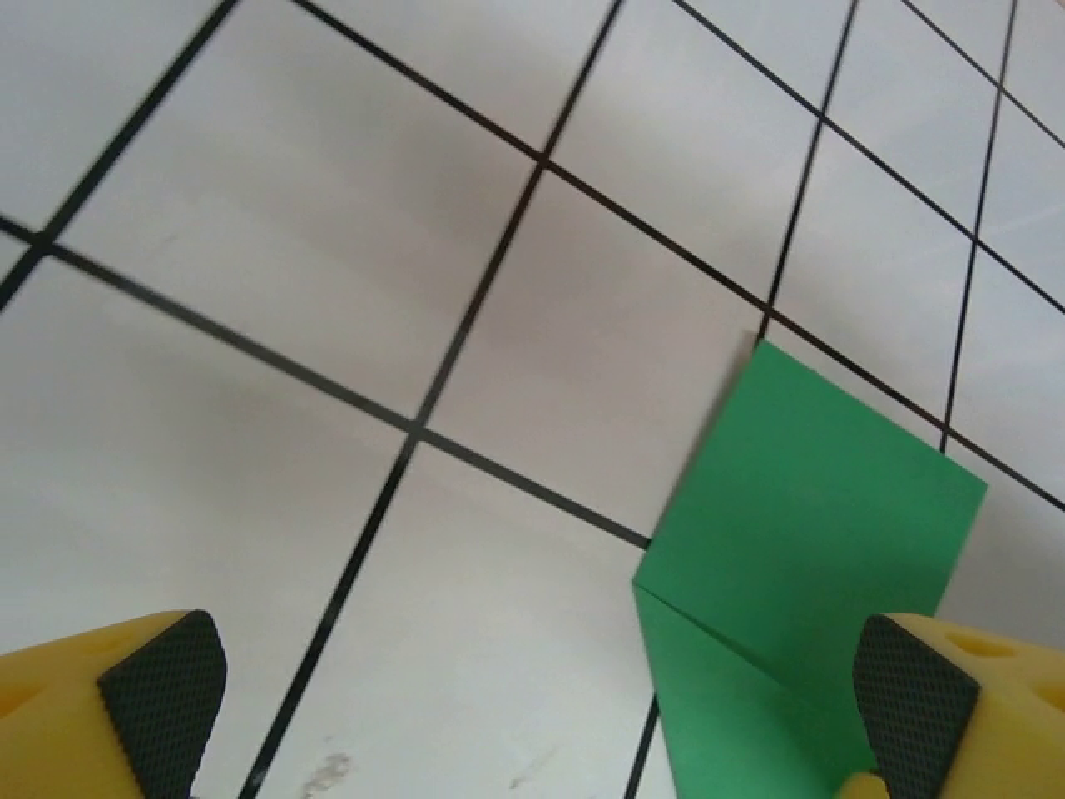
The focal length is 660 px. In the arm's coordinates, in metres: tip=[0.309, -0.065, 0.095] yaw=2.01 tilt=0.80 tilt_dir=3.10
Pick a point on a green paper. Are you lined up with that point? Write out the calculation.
Green paper: at (811, 520)
Going straight down, the gripper lands at: (393, 603)
Gap right in the image ≈ 0.146 m
Gap up in the image ≈ 0.024 m
Image right, in the arm's axes = (cos(yaw), sin(yaw)) = (cos(2.01), sin(2.01)) = (-0.425, 0.905)
Image up, in the arm's axes = (-sin(yaw), cos(yaw)) = (-0.905, -0.425)
Move = gap right × image right + gap up × image up = 0.146 × (-0.425, 0.905) + 0.024 × (-0.905, -0.425) = (-0.084, 0.122) m
New position = tip + move = (0.309, -0.065) + (-0.084, 0.122) = (0.225, 0.057) m
Length of the move = √((-0.084)² + 0.122²) = 0.148 m
Lined up (within 0.02 m)? 0.148 ≥ 0.02, so no
